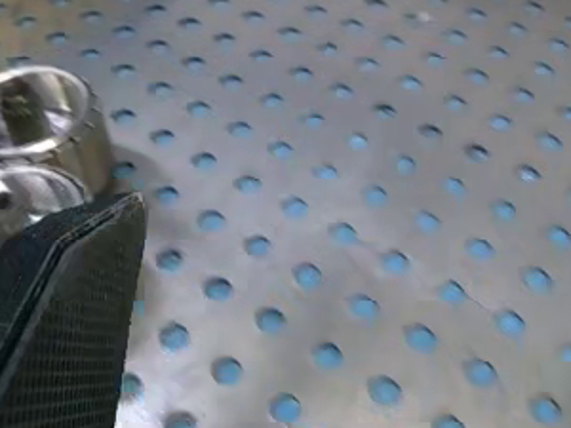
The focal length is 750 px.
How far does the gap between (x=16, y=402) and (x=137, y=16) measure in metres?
0.200

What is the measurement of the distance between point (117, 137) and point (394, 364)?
0.099 metres

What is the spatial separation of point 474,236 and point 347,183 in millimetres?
35

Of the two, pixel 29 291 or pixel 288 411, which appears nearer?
pixel 29 291

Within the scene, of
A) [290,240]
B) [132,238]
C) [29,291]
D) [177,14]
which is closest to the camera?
[29,291]

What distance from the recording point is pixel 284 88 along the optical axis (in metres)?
0.223

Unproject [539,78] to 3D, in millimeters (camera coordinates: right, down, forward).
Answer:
(78, -41, 226)

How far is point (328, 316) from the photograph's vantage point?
0.172 meters

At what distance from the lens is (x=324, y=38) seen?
0.782 feet

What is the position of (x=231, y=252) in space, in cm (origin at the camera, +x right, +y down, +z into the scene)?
(-1.3, 0.9, 18.4)

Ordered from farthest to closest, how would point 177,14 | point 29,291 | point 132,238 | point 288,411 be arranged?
point 177,14 > point 288,411 > point 132,238 > point 29,291

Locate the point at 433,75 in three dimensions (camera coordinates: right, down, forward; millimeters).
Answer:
(45, -42, 226)

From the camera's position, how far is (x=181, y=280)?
0.179 m

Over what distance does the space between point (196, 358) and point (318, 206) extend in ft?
0.166

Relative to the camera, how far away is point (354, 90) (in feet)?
0.728

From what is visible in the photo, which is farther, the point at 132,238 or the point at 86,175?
the point at 86,175

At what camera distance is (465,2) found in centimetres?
25.2

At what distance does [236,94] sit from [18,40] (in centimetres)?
7.4

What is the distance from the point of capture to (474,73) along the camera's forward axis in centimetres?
22.9

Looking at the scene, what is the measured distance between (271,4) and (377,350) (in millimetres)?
133

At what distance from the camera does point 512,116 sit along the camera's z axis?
215 millimetres

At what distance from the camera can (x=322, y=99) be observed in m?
0.219
